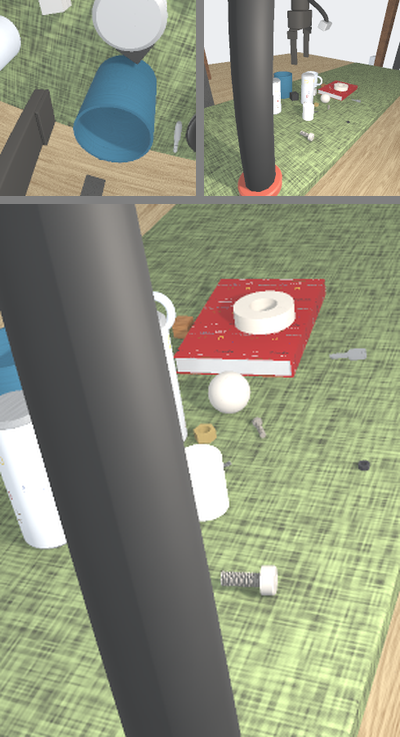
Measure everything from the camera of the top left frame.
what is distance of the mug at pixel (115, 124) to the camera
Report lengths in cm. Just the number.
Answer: 34.8
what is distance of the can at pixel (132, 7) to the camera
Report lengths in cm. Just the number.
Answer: 16.3
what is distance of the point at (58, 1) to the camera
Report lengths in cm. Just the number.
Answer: 28.1
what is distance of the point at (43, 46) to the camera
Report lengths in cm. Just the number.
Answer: 35.5
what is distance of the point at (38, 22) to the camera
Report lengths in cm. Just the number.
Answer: 33.5
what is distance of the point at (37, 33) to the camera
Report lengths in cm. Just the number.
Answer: 34.4
